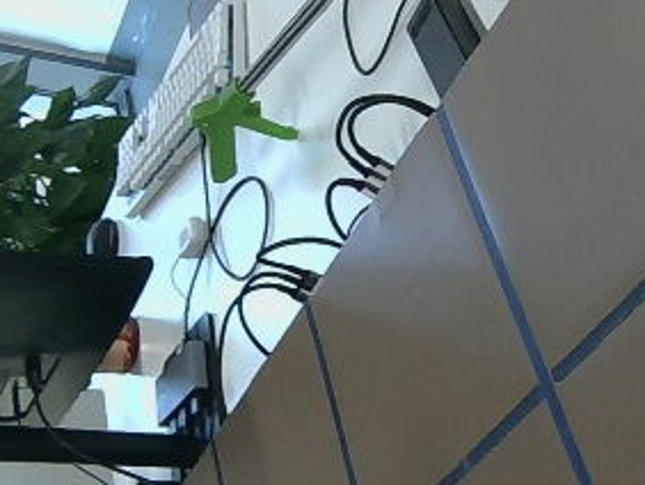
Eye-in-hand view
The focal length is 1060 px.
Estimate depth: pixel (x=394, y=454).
77.7 centimetres

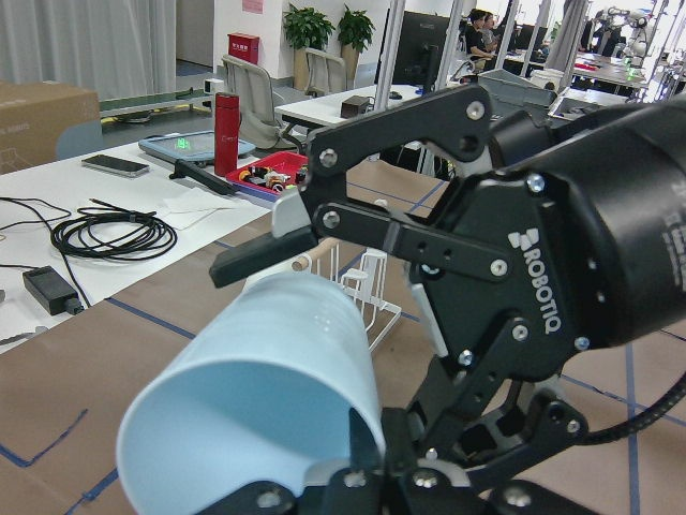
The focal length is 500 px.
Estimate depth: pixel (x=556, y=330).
17.6 centimetres

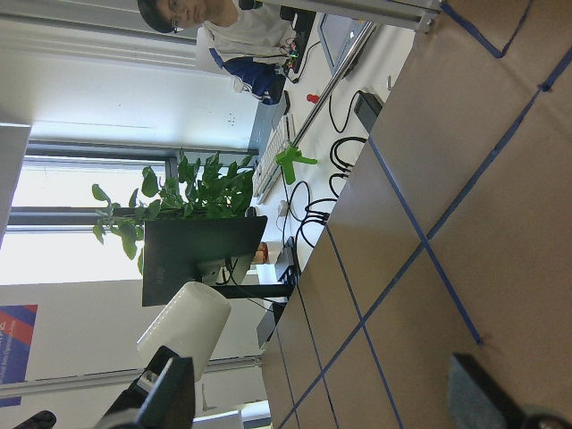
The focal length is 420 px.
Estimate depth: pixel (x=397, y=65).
78.8 centimetres

